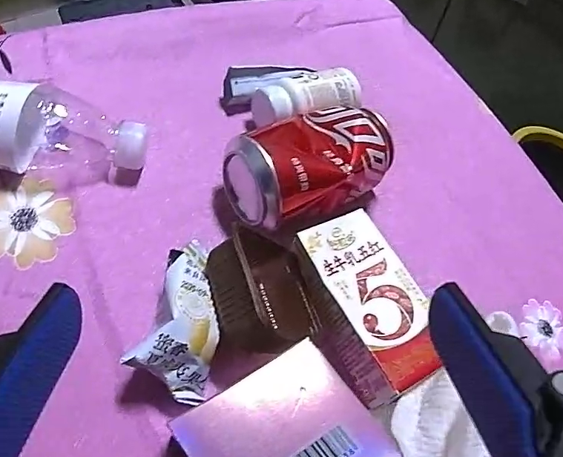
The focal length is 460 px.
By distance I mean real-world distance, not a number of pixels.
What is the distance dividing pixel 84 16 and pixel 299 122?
1.661 meters

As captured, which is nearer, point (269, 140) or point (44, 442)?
point (44, 442)

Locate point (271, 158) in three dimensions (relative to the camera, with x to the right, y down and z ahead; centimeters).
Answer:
(-0.6, -4.0, 26.2)

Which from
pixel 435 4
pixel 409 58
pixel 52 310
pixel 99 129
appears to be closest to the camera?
pixel 52 310

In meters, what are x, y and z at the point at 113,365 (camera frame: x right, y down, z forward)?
(-0.092, 0.079, 0.236)

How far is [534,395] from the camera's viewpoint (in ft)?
0.245

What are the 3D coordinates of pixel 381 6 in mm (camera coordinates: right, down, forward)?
(126, -267, 501)

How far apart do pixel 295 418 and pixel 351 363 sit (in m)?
0.076

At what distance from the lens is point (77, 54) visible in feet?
1.143

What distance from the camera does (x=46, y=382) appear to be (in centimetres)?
9.1

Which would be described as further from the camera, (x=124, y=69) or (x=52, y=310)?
(x=124, y=69)

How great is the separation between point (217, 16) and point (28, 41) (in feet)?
0.613

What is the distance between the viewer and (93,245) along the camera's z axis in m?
0.274

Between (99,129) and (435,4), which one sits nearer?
(99,129)

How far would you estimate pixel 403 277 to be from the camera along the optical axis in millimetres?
267

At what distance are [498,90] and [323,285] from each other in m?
0.818

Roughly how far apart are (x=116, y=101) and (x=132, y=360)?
22.6 centimetres

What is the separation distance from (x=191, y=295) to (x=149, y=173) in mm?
124

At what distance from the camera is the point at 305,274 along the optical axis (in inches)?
10.80

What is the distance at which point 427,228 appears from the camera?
34.0 centimetres

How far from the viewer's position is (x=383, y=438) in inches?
7.46

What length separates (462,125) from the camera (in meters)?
0.427

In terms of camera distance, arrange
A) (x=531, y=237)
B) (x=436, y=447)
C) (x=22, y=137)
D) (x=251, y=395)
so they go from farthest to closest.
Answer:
(x=531, y=237) > (x=22, y=137) > (x=436, y=447) > (x=251, y=395)
